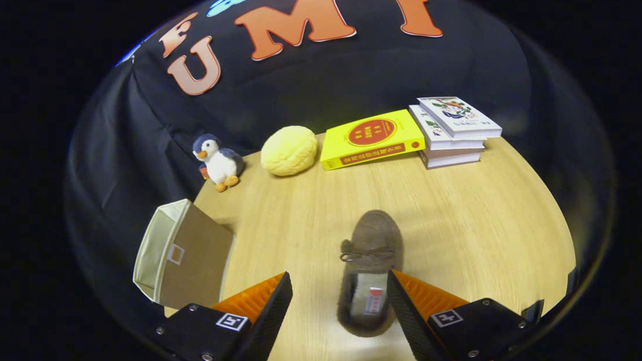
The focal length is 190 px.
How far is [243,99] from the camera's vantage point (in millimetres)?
656

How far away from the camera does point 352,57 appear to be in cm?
48.4

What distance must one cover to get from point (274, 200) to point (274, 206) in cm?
2.3

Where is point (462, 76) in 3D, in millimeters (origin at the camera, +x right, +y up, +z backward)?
(483, 455, -433)

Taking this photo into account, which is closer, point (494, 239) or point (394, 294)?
point (394, 294)

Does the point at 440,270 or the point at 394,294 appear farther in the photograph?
the point at 440,270

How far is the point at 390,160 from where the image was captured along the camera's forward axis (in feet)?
1.468

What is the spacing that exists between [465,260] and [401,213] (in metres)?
0.159

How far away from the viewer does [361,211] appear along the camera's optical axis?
363 millimetres

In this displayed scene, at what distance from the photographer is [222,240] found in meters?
0.379

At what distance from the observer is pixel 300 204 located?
17.23 inches

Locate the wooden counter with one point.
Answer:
(460, 226)

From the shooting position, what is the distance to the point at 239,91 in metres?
0.627

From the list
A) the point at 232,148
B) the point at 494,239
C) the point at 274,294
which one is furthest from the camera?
the point at 232,148

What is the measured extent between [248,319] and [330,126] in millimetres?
719

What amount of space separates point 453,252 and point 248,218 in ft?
1.546

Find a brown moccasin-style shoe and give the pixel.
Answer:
(370, 269)

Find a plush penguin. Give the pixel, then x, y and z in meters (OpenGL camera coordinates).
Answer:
[218, 161], at (-0.342, 0.079, -0.563)

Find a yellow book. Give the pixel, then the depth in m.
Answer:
(371, 138), 0.448 m

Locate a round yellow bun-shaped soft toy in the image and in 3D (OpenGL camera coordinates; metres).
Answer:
(289, 151), at (-0.078, 0.084, -0.465)

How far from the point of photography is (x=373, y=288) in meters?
0.191

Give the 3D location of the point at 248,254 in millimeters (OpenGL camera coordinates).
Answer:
(-171, -186, -379)
